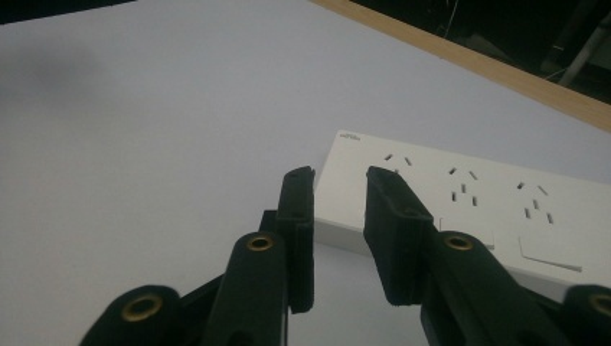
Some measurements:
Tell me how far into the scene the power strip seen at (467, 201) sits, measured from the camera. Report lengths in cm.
19.6cm.

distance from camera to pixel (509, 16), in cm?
171.8cm.

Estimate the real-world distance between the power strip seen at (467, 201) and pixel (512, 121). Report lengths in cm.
15.4cm.

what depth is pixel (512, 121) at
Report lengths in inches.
11.7in.

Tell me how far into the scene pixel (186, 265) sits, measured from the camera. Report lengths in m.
0.185m.

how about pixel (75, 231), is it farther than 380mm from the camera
No.

